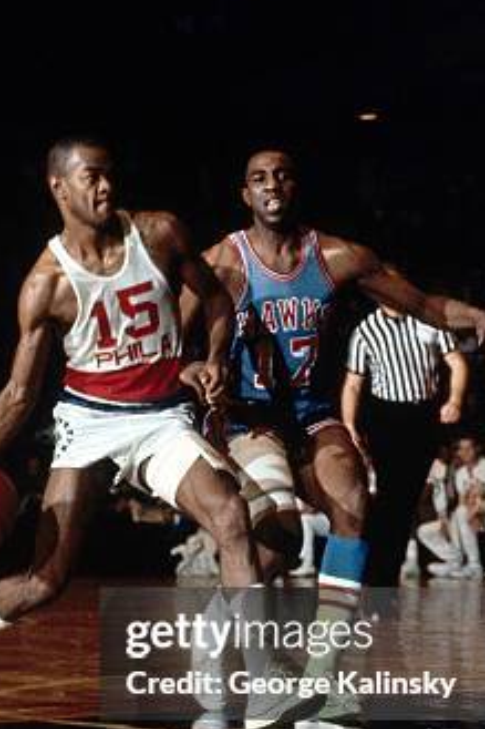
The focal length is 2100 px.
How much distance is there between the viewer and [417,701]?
25.3 ft

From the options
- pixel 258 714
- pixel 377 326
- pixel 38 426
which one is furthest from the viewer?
pixel 38 426

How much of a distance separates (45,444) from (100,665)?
14058 millimetres

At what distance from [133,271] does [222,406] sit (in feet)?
1.80

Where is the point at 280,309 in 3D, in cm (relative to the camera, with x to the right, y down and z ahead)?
(14, -20, 763)

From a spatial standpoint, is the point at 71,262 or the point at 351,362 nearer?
the point at 71,262

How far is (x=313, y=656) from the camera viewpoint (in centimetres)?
733

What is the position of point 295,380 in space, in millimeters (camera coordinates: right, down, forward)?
(193, 57, 7667)

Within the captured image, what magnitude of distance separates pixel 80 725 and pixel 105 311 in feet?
4.49

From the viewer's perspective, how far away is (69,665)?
31.1 feet

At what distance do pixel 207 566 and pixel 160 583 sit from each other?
2.44 ft

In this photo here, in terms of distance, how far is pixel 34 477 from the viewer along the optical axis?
2180 centimetres

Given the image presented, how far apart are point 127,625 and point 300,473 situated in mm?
5075

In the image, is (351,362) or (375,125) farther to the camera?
(375,125)

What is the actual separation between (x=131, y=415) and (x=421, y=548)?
13583mm

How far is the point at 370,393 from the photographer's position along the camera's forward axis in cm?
1017

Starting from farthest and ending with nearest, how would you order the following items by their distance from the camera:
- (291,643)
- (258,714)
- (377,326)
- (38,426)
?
(38,426) > (377,326) > (291,643) > (258,714)

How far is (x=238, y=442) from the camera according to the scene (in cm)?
770

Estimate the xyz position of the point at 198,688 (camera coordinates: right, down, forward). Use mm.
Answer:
(-166, 1215, 7876)

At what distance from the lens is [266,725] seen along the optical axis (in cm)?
670

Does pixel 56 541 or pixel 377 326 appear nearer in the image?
pixel 56 541

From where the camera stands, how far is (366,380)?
1071cm

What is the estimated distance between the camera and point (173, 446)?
691 centimetres
